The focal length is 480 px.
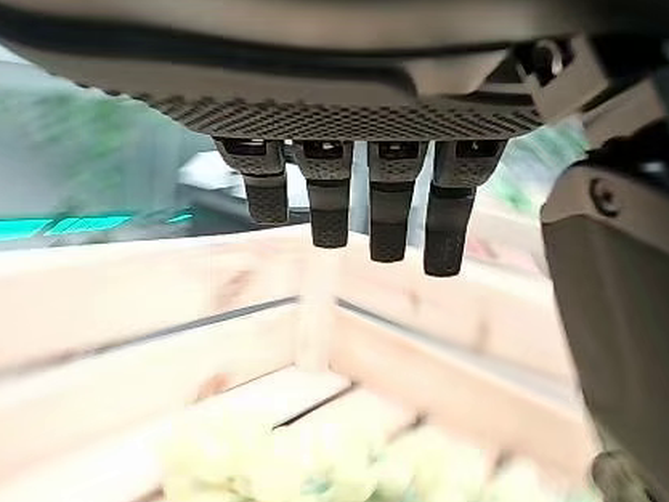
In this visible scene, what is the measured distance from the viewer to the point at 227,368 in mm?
391

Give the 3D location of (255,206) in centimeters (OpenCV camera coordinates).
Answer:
(-2.5, -1.4, 15.7)

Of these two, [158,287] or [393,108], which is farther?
[158,287]

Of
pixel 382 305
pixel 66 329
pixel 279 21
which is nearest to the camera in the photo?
pixel 279 21

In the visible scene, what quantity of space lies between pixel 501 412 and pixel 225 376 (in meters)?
0.219

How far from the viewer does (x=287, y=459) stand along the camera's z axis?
249 millimetres

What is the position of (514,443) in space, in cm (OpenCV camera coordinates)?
(13.6, 14.5, 35.1)

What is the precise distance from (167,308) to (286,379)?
0.443ft

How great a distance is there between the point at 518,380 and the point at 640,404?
0.306 meters

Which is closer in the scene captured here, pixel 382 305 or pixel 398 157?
pixel 398 157

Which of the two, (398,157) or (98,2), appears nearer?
(98,2)

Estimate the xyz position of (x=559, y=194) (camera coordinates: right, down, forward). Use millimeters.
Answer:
(30, -7, 64)

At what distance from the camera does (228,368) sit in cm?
39.2

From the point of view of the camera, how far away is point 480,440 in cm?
36.7

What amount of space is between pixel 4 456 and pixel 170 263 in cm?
14.5

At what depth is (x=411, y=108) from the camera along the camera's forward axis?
7.0 cm

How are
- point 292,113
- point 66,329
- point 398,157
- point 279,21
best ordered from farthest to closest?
1. point 66,329
2. point 398,157
3. point 292,113
4. point 279,21

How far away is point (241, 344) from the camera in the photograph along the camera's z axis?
39.9 cm

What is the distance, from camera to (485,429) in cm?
36.5

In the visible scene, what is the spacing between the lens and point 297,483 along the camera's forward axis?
0.778 feet

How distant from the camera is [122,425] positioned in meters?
0.324

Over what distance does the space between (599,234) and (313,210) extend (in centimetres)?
12.4

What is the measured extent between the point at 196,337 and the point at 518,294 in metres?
0.237
